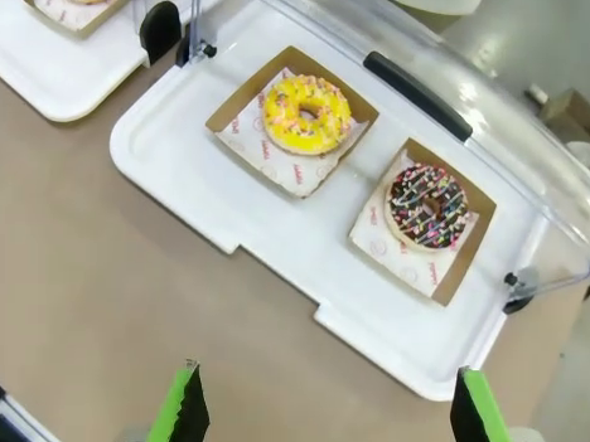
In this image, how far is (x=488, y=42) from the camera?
1802 millimetres

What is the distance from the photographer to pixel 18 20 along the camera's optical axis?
476 millimetres

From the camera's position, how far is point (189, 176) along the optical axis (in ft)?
1.526

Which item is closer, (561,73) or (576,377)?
(576,377)

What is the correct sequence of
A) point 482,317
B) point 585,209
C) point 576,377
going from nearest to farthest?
point 585,209 < point 482,317 < point 576,377

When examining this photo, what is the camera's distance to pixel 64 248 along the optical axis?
42.8cm

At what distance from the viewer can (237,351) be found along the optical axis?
434mm

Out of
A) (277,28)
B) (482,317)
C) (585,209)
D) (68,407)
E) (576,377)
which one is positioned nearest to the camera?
(585,209)

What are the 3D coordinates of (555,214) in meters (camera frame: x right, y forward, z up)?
(0.208, 0.327, 0.008)

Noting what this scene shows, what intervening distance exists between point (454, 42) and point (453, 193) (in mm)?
1563

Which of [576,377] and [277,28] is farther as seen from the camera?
[576,377]

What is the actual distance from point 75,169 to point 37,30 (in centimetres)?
20.6

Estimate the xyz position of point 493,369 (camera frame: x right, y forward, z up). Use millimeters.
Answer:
(230, 477, -170)

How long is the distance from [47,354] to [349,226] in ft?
1.122

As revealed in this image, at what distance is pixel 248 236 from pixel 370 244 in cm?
12.8

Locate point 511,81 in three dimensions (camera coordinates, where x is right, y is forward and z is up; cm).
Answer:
(92.3, 176.6, 61.8)

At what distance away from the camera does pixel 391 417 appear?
17.46 inches

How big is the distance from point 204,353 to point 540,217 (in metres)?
0.431

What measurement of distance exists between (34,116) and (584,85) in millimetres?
2294

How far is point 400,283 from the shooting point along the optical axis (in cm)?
47.9

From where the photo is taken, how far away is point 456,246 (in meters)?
0.494

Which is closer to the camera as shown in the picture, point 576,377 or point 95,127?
point 95,127

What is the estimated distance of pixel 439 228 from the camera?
461 mm
